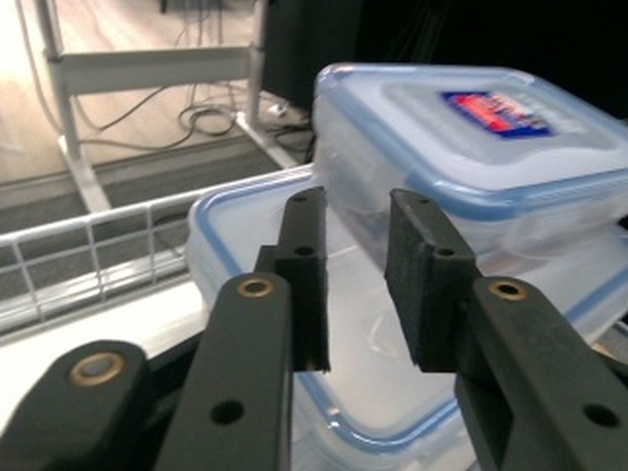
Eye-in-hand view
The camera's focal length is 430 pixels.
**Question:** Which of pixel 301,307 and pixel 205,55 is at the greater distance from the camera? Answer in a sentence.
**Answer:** It would be pixel 205,55.

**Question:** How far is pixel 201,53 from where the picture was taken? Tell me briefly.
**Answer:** Roughly 1.6 meters.

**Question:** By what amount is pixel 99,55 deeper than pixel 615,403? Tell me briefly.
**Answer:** About 1.4 meters further away.

